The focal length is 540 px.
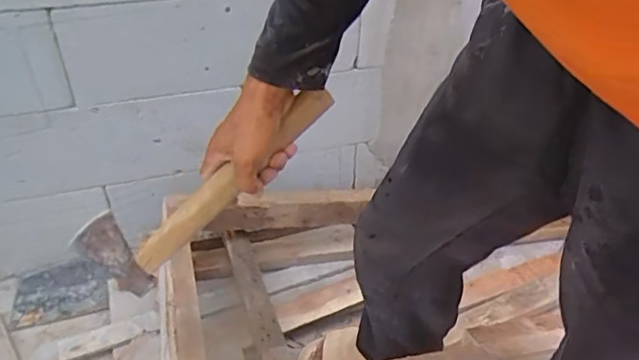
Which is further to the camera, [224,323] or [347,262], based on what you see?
[347,262]

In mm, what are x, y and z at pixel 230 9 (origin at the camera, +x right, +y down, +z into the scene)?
(-172, -331, 1052)

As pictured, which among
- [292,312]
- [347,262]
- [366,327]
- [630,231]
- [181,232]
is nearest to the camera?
[630,231]

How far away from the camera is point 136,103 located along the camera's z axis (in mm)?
1117

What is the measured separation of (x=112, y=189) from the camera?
1211mm

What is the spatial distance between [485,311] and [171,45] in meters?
0.852

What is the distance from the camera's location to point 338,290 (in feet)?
3.922

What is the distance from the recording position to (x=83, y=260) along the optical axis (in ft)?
4.304

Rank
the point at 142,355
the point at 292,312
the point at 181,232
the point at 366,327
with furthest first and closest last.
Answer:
1. the point at 292,312
2. the point at 142,355
3. the point at 366,327
4. the point at 181,232

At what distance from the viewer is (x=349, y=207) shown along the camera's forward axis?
1.226m

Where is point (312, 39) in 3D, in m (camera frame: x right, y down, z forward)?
(-0.007, -0.135, 0.521)

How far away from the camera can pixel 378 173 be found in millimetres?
1443

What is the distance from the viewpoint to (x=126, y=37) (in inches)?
39.17

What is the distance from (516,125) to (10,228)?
1.155 meters

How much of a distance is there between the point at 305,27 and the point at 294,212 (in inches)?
27.13

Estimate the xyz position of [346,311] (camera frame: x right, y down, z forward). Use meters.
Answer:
(0.060, 0.292, 1.212)

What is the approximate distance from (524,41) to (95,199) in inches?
39.24

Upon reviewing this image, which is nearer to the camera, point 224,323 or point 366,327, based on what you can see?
point 366,327

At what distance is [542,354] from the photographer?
790 millimetres

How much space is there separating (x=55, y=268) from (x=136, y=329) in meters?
0.303

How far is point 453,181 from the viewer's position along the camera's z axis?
568 millimetres

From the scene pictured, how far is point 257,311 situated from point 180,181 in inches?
15.48
